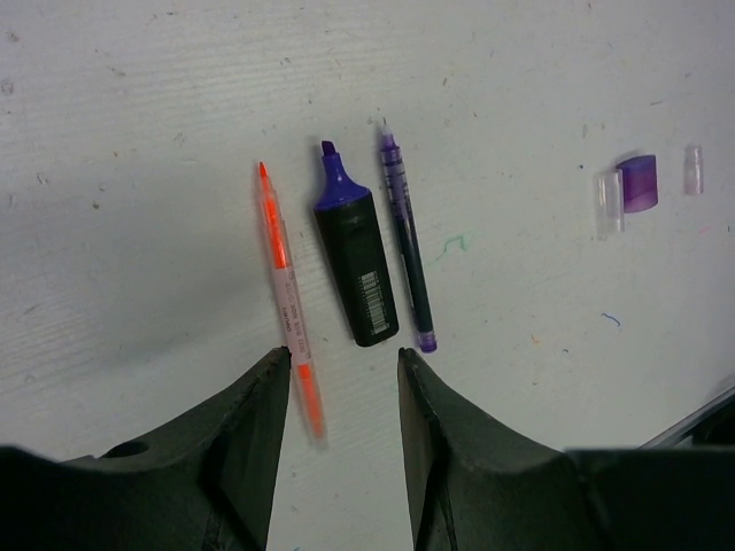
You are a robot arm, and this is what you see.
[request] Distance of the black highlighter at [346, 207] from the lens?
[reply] Depth: 19.4 cm.
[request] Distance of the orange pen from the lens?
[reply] Depth: 19.9 cm.
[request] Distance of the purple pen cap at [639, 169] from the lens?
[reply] Depth: 27.5 cm.
